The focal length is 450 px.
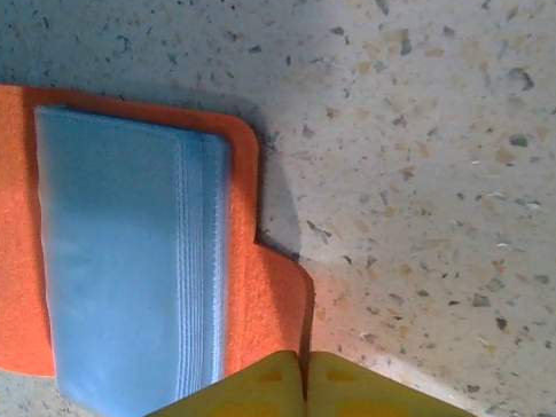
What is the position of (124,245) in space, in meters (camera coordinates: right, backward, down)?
(-0.041, -0.121, 0.010)

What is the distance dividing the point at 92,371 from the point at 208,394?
0.085 m

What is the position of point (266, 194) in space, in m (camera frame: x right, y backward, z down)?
(-0.003, -0.109, -0.003)

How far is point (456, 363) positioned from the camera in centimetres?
9.2

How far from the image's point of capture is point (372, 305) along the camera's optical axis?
10.0cm

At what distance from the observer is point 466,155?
0.082m

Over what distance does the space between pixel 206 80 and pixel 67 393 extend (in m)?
0.115

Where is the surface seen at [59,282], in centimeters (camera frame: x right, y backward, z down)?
(-6.6, -13.9, 2.2)

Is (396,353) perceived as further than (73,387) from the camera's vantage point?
No

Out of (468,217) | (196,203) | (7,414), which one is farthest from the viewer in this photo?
(7,414)

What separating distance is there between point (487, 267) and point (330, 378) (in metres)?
0.037

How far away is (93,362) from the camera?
0.140m

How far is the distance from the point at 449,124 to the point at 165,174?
0.212ft

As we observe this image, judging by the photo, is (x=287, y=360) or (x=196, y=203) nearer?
(x=287, y=360)

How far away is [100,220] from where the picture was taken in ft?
0.403

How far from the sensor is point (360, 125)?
92mm

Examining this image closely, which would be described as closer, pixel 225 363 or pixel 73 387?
pixel 225 363

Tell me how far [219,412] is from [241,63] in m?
0.074

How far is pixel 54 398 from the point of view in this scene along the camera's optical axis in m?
0.189

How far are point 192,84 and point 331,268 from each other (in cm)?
5.8

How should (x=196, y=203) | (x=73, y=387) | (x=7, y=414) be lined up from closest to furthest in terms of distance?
1. (x=196, y=203)
2. (x=73, y=387)
3. (x=7, y=414)

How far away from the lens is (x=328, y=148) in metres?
0.097

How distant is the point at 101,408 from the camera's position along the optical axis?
14.4 cm
